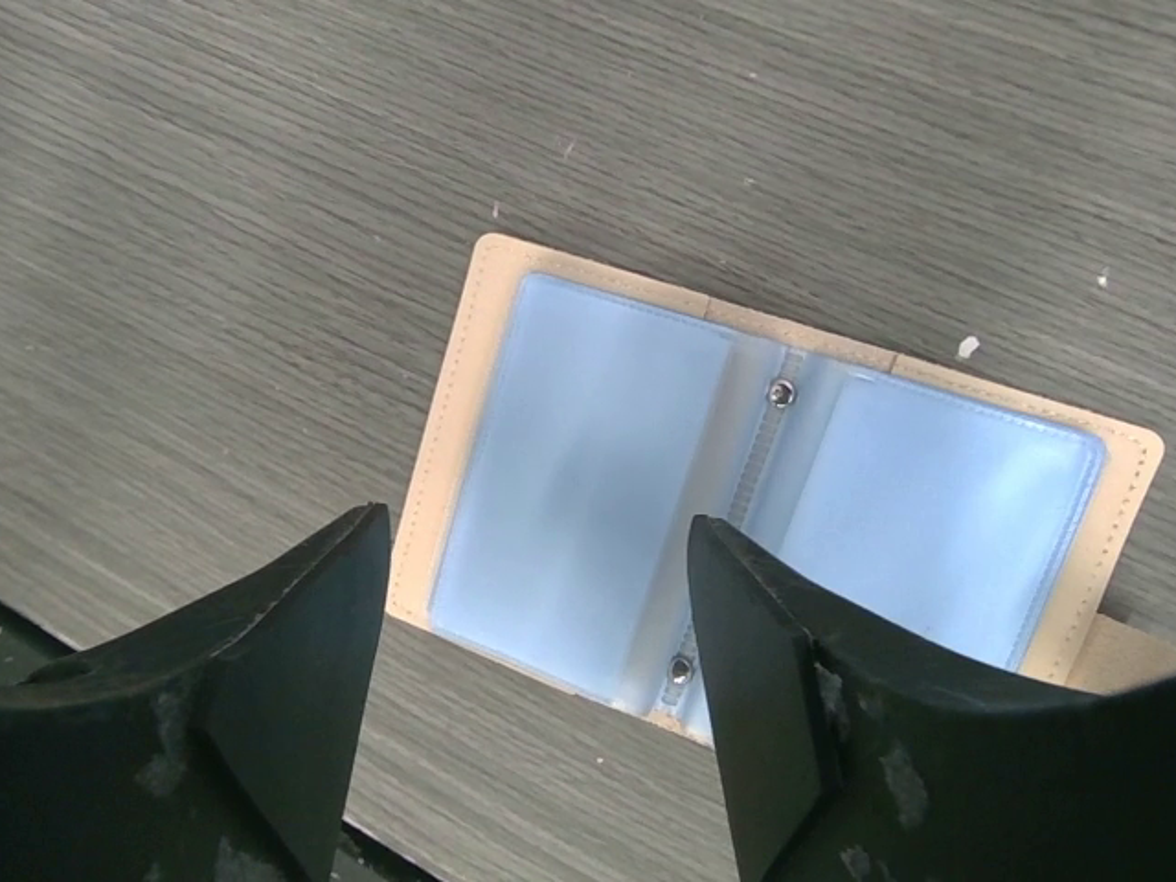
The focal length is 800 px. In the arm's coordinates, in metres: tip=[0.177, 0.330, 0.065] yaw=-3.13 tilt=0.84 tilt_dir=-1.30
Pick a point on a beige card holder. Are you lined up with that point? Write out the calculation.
Beige card holder: at (1090, 653)
Going straight down, the gripper lands at: (584, 499)
Error right in the image ≈ 0.112 m
Error up in the image ≈ -0.029 m
Image right, in the arm's axes = (cos(yaw), sin(yaw)) = (cos(-3.13), sin(-3.13)) = (-1.000, -0.012)
Image up, in the arm's axes = (-sin(yaw), cos(yaw)) = (0.012, -1.000)
Move = error right × image right + error up × image up = 0.112 × (-1.000, -0.012) + (-0.029) × (0.012, -1.000) = (-0.112, 0.028) m
New position = tip + move = (0.177, 0.330) + (-0.112, 0.028) = (0.065, 0.358) m
Distance to move = √((-0.112)² + 0.028²) = 0.115 m
Lined up (within 0.02 m)? 0.115 ≥ 0.02, so no
